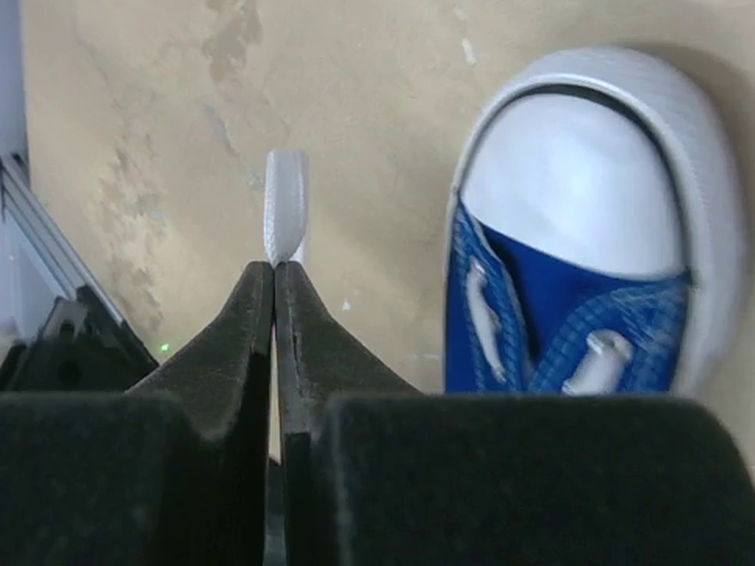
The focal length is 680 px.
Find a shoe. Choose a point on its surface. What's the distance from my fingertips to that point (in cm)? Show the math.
Where the fingertips would meet: pixel (274, 271), depth: about 15.0 cm
Shoe: pixel (597, 236), depth: about 18.3 cm
Forward = object depth - fingertip depth = 18.3 - 15.0 = 3.3 cm
Right of the fingertips: about 8.7 cm
Down from the fingertips: about -0.6 cm
Total distance = sqrt(forward^2 + right^2 + down^2) = sqrt(3.3^2 + 8.7^2 + (-0.6)^2) = 9.3 cm
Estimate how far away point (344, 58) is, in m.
0.297
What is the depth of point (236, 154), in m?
0.385
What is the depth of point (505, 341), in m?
0.218
